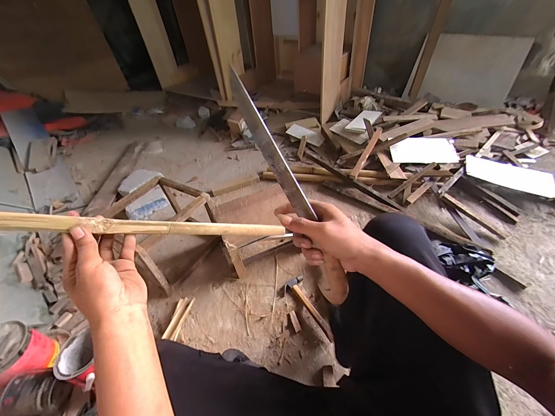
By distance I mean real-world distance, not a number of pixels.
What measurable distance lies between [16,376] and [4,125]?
7.154 feet

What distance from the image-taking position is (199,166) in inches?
61.58

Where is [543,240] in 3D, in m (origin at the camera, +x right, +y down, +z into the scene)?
(1.107, 0.135, 1.012)

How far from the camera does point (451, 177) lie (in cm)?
115.9

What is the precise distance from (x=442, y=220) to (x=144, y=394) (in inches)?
48.79

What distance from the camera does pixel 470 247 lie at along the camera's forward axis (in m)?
0.930

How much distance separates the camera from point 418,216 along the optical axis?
3.635 feet

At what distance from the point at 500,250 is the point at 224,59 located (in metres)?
2.108

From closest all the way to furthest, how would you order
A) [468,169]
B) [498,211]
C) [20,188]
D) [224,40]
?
[498,211] < [468,169] < [20,188] < [224,40]

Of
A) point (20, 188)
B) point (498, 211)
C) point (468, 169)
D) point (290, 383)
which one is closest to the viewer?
point (290, 383)

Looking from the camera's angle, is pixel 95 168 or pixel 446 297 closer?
pixel 446 297

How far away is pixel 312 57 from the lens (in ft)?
6.367

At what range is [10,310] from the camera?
0.849m

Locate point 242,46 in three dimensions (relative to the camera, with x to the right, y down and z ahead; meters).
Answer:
(-0.299, -1.401, 2.112)

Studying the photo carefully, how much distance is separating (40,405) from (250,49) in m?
2.457

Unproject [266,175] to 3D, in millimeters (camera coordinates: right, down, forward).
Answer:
(-62, -182, 1352)

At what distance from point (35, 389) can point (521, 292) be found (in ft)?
5.044

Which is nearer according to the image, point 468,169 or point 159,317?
point 159,317

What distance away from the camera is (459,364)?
37.8 centimetres

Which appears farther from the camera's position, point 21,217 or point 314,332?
point 314,332

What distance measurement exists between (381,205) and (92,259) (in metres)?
1.100

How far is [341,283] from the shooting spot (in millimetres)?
349

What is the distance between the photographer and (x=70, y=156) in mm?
1766
